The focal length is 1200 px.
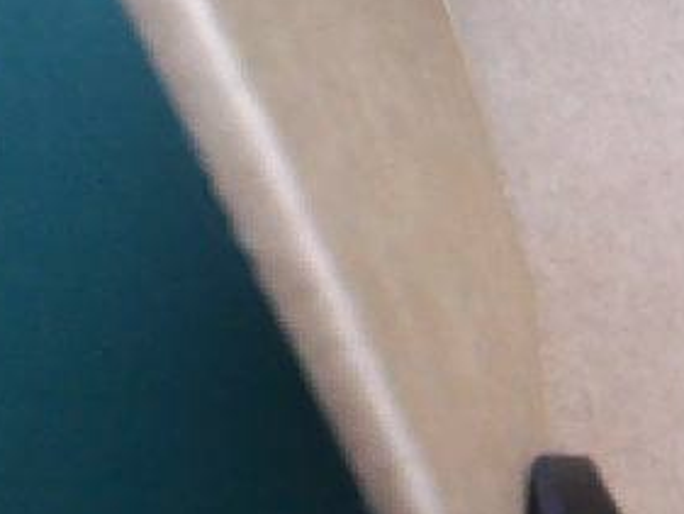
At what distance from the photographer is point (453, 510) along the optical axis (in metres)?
0.083

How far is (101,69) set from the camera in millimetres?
180

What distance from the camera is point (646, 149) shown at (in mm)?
174

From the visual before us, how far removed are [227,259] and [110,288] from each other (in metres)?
0.017

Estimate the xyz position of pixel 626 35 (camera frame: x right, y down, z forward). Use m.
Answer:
(0.041, -0.032, 0.172)

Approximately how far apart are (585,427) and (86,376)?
0.075m

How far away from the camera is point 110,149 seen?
0.181 m

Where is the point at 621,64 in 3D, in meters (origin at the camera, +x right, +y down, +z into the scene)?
(0.041, -0.028, 0.173)

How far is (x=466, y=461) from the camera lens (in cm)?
9.3

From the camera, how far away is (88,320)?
184 millimetres

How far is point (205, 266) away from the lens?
18.3 centimetres

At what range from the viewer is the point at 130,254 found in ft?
0.601

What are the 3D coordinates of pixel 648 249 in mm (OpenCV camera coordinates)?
(46, -1, 177)

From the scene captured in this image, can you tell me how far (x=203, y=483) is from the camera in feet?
0.618
